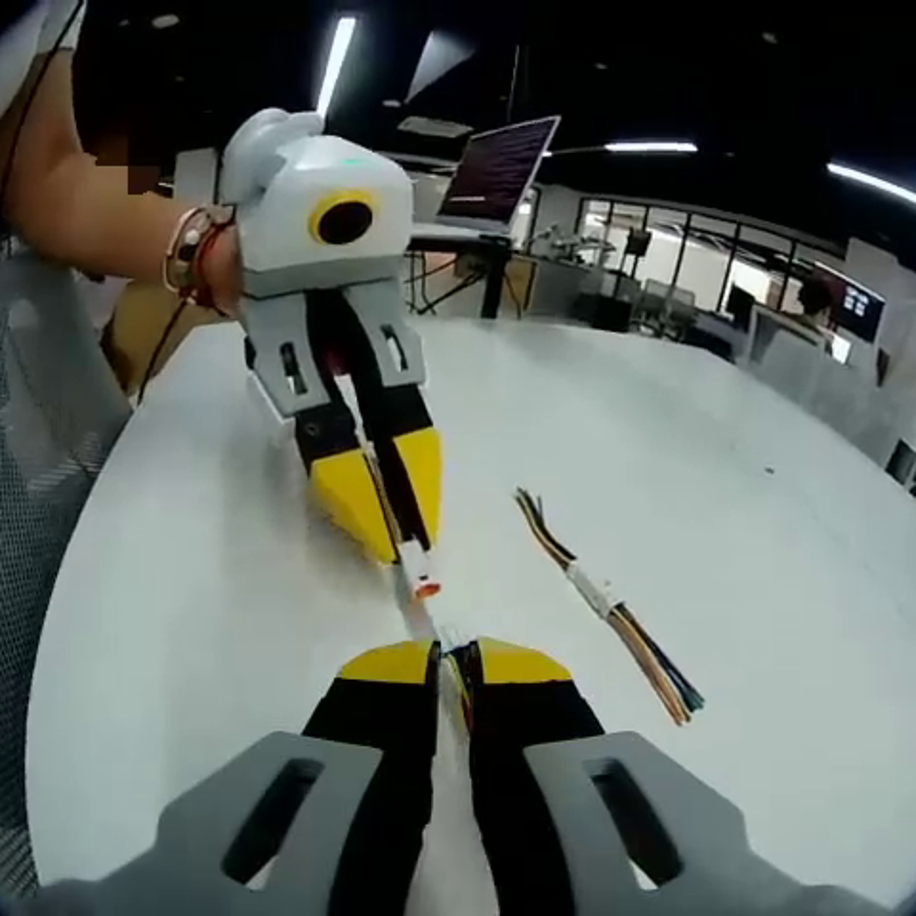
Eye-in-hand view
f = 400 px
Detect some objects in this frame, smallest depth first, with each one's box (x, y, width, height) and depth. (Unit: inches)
multicolored wire bundle: [515, 489, 189, 236]; 5.3 in
black computer monitor: [437, 116, 122, 113]; 23.8 in
black computer monitor: [725, 284, 31, 44]; 140.0 in

